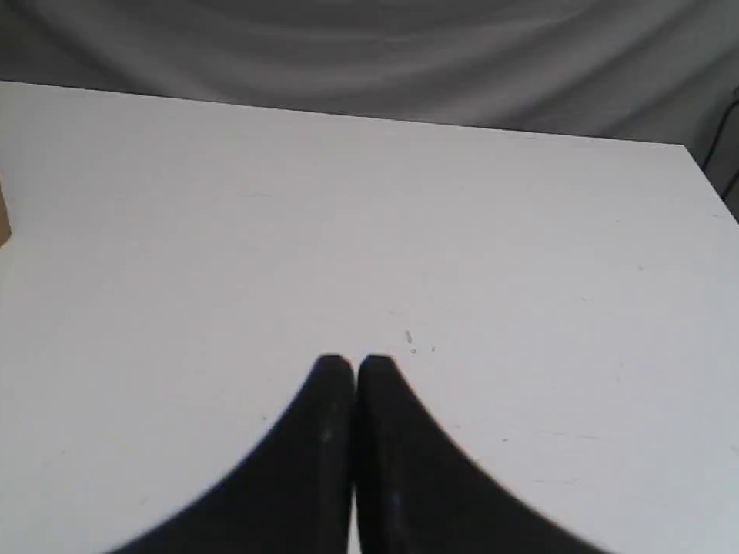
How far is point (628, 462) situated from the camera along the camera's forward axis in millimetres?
358

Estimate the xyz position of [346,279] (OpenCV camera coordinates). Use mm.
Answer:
(-15, 2, 458)

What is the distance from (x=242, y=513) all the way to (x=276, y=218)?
0.453m

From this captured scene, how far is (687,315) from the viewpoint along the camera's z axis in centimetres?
47.5

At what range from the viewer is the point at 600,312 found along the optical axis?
0.463m

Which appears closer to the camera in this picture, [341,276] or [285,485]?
[285,485]

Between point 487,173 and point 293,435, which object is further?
point 487,173

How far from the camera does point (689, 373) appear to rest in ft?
1.384

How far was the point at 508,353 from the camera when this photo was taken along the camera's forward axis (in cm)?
41.6

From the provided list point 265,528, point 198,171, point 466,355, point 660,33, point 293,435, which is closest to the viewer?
point 265,528

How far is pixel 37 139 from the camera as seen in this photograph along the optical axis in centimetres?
57.0

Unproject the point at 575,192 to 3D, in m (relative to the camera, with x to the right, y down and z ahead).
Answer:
(0.180, -0.074, 0.610)

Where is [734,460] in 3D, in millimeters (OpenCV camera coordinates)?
(190, 95, 368)

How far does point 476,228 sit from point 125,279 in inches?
10.32

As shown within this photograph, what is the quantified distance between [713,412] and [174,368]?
0.987ft

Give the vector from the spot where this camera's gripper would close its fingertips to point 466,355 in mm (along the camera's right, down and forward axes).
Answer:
(58, 22, 288)

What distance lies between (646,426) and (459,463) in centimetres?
33.4

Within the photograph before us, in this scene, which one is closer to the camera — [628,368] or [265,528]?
[265,528]

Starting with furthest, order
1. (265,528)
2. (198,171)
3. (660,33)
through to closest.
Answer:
(660,33), (198,171), (265,528)

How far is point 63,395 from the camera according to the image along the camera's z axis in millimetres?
344

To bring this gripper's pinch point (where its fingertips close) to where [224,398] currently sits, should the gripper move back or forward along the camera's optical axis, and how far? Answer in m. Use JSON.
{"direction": "forward", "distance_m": 0.235}

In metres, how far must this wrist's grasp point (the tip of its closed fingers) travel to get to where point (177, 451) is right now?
0.230

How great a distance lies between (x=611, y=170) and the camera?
2.170 feet

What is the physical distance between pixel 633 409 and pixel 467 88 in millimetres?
477

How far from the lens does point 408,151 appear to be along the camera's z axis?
2.109 feet

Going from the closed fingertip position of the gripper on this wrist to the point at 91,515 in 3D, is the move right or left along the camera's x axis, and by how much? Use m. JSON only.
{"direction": "left", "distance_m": 0.116}

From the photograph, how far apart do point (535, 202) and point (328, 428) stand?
522mm
